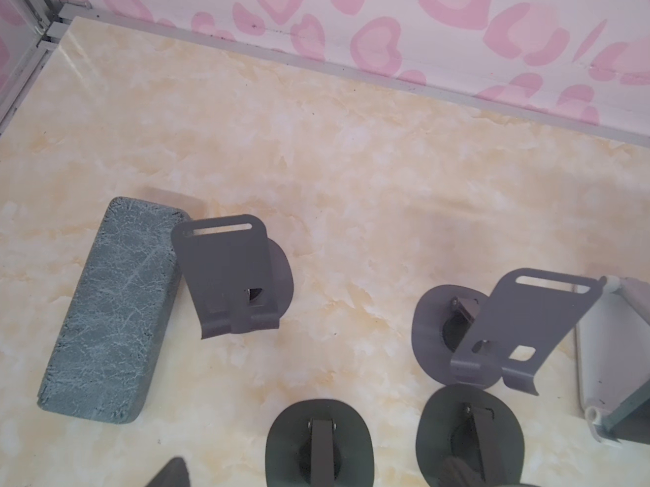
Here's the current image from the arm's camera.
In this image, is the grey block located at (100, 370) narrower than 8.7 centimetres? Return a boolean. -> true
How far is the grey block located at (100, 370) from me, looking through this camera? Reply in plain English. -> Measured from the camera, the grey block located at (100, 370) is 23.6 centimetres away.
